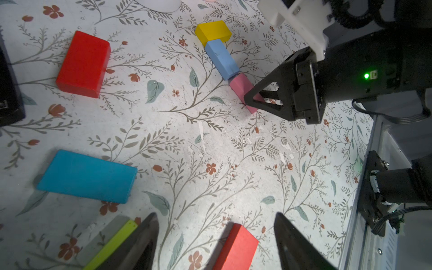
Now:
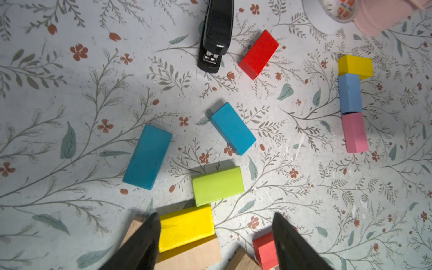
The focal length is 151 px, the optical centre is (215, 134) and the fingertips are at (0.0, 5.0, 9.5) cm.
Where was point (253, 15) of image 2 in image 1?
[54, 19]
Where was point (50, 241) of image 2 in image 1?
out of view
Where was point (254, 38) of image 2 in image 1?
[68, 48]
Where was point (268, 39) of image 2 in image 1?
[87, 41]
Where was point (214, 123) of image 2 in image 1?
[55, 190]
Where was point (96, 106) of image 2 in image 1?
out of view
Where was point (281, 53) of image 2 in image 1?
[125, 51]
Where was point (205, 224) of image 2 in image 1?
out of view
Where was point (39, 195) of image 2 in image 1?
out of view
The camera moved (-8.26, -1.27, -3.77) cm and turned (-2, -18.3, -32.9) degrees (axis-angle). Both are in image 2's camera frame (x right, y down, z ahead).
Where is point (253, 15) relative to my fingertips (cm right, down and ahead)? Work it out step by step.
Match in image 1: (54, 19)
Lens distortion: small
Without the rotation = (54, 19) rotated by (2, 18.3, 32.9) degrees = (197, -16)
Disparity in x = 197 - 253 = -56 px
Pixels from centre = 197 - 215 = -18 px
Depth = (focal length * move right - pixels from centre * move ahead) / disparity = (151 * (-8.26) - (-18) * (-3.77)) / (-56) = (-1247.26 - 67.86) / (-56) = -1315.12 / (-56) = 23.5 cm
Right of the camera ≈ 6.0 cm
Down from the camera ≈ -17.4 cm
From the fingertips = (right, down, depth) - fingertips = (6.0, -17.4, 23.5) - (0.0, 5.0, 9.5) = (6.0, -22.4, 14.0) cm
Between the fingers? no
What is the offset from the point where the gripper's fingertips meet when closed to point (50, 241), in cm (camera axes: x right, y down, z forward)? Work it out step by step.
Match in image 1: out of view, so can't triangulate
Depth ≈ 14.3 cm
Right of the camera ≈ -15.7 cm
Down from the camera ≈ 9.5 cm
From the fingertips = (right, down, depth) - fingertips = (-15.7, 9.5, 14.3) - (0.0, 5.0, 9.5) = (-15.7, 4.5, 4.8) cm
Between the fingers? no
